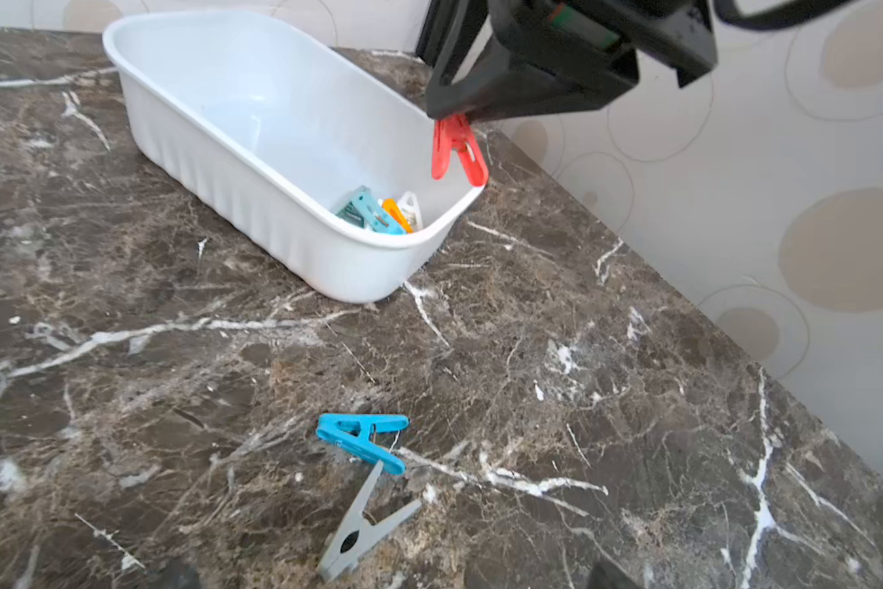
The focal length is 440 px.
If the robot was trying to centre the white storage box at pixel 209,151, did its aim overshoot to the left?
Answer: no
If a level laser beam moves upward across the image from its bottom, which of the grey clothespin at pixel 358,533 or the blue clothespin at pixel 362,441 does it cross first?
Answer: the grey clothespin
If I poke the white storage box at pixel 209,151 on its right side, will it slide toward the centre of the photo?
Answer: no
